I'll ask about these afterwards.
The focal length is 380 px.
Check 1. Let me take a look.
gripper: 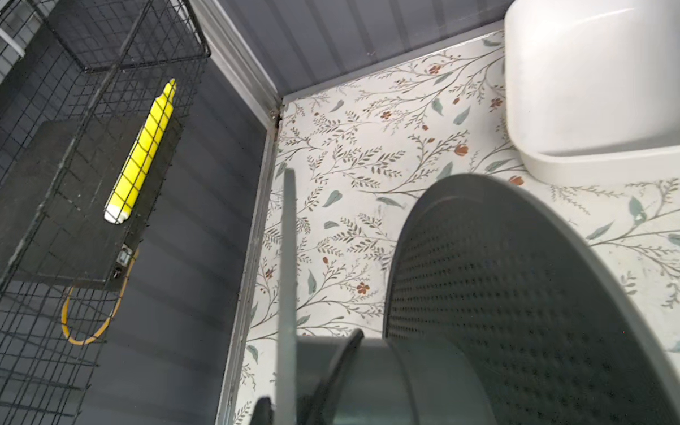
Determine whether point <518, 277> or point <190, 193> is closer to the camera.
point <518, 277>
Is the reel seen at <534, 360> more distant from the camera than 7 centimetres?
yes
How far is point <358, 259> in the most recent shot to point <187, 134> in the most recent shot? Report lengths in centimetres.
29.0
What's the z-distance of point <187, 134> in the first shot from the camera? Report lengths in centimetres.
51.9
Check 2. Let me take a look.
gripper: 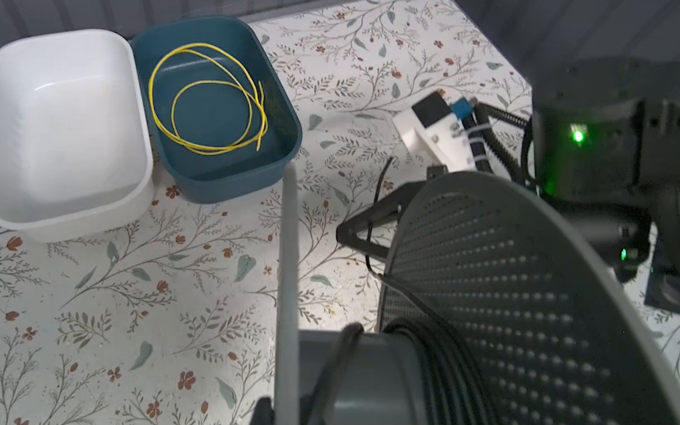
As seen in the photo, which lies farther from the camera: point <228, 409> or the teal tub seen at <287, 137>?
teal tub seen at <287, 137>
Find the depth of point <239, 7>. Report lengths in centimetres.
61.7
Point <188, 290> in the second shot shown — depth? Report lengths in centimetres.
39.3
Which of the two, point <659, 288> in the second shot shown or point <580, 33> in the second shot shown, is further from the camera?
point <580, 33> in the second shot shown
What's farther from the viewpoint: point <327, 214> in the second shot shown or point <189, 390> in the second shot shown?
point <327, 214> in the second shot shown
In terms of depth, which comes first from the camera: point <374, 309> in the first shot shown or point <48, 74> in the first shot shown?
point <48, 74> in the first shot shown
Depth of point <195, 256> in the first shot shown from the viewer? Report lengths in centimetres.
50.3
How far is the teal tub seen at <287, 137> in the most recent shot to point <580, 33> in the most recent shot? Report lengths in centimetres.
51.6
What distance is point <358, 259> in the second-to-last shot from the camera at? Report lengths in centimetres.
48.1
